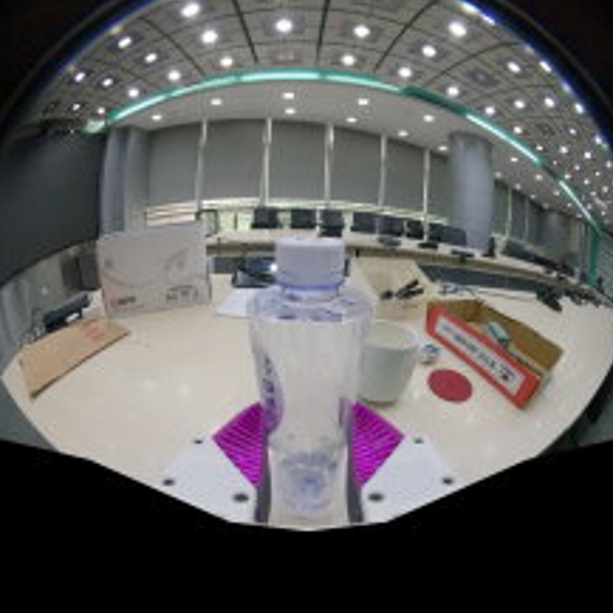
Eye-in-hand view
Determine the additional camera distance of the white box at pixel column 153, row 269 over the red round lid at pixel column 453, row 385. Use inches.
The white box at pixel column 153, row 269 is farther by 7.1 inches.
Say the depth of the surface at column 218, row 362. Use inches.
I'd say 16.0 inches.
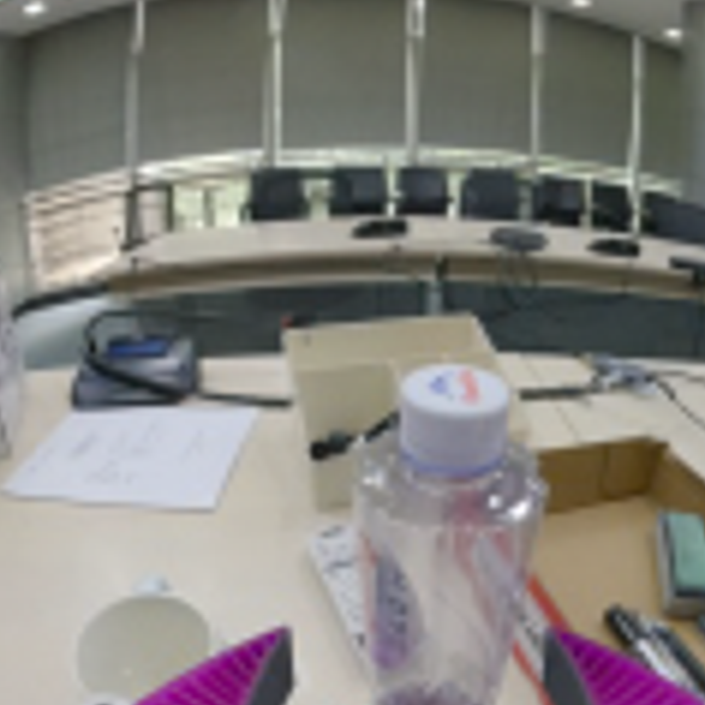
Determine the additional camera distance of the surface at column 68, row 253 over the desk at pixel column 50, row 582. Use inches.
The surface at column 68, row 253 is farther by 175.0 inches.
Say the depth of the surface at column 265, row 576. Use inches.
I'd say 15.3 inches.
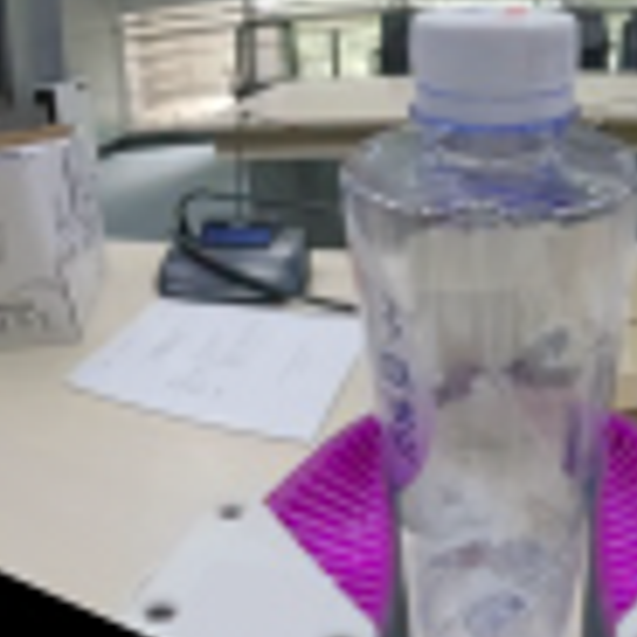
Determine the additional camera distance of the surface at column 162, row 17 over the surface at column 231, row 432. Use inches.
The surface at column 162, row 17 is farther by 171.6 inches.
Say the depth of the surface at column 176, row 86. Use inches.
I'd say 205.2 inches.
